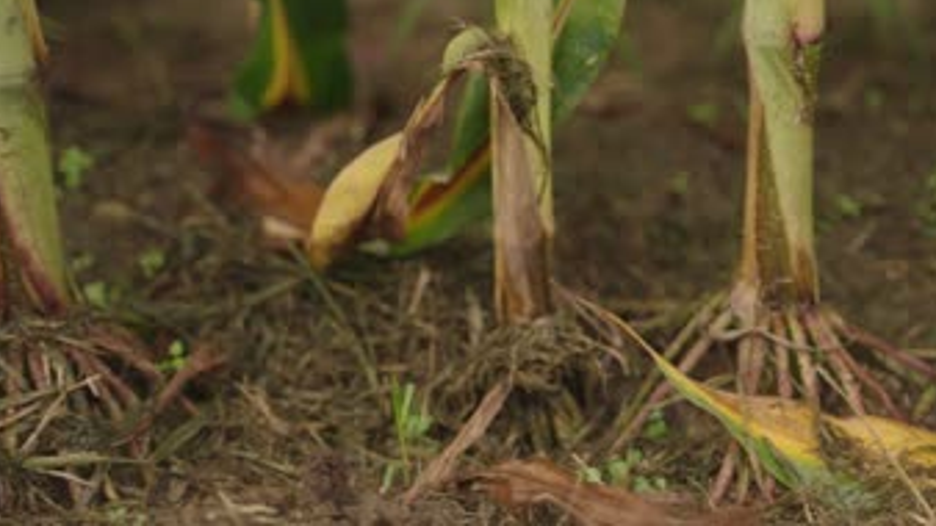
Please work out how wide the curled dry leaf near (405,153) is. In centimetres, please.
=> 2.7cm
longest dimension the exposed root near (782,372)
In centimetres, please.
=> 9.7cm
If you stretched a string from the exposed root near (782,372) straight to the yellowing leaf near (350,200), how long would it be, in centimetres?
=> 14.9cm
